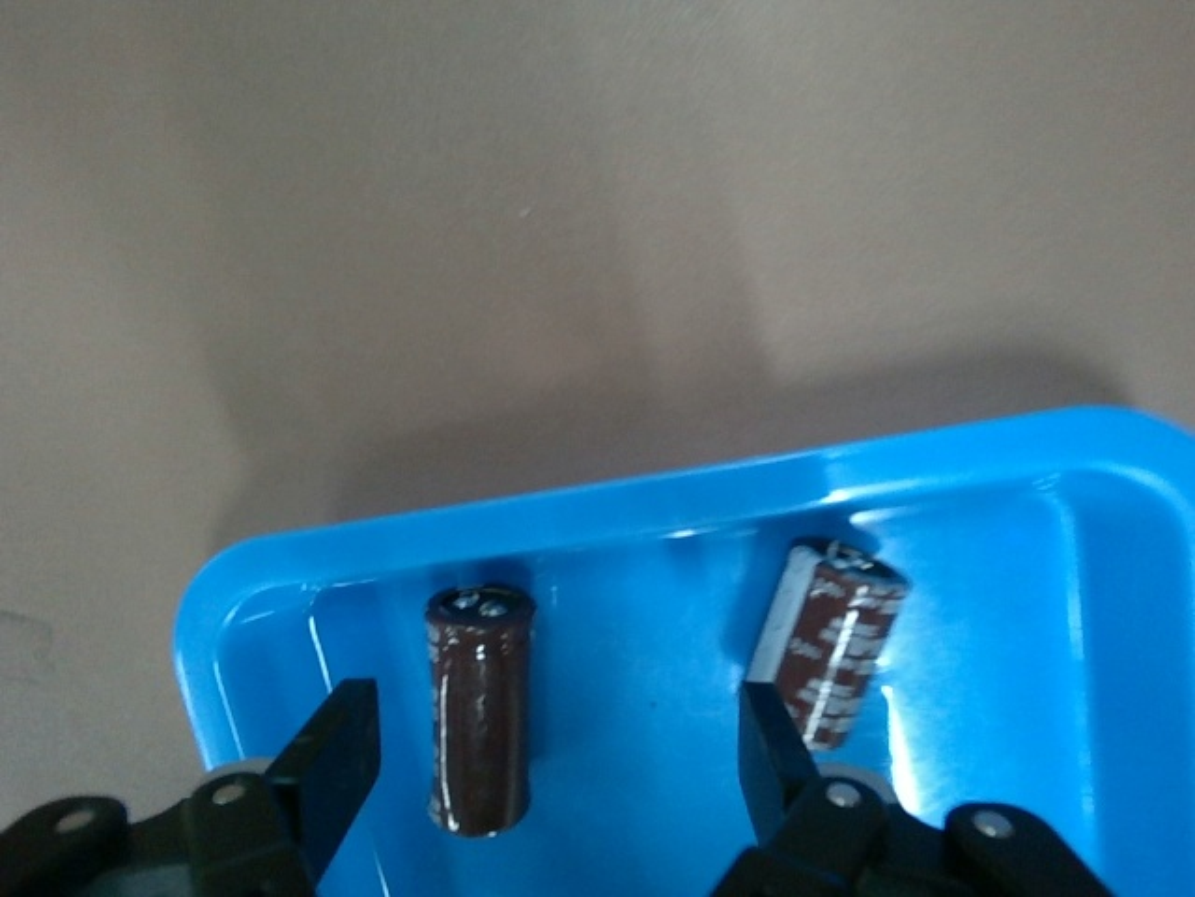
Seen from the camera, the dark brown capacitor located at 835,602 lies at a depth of 0.17 m.
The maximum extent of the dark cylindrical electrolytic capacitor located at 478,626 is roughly 0.07 m.
